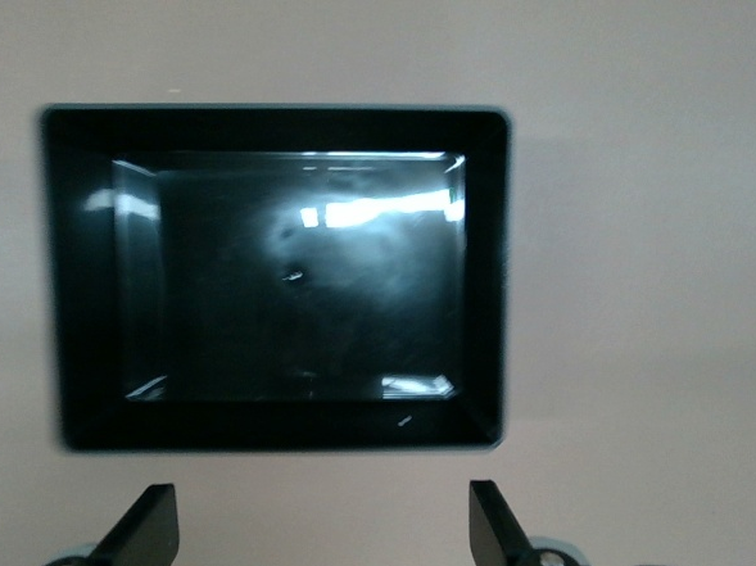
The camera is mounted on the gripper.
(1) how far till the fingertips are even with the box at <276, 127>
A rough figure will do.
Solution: 229 millimetres ahead.
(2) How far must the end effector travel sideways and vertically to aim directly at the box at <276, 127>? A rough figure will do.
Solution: Correction is 47 millimetres left and 171 millimetres up.
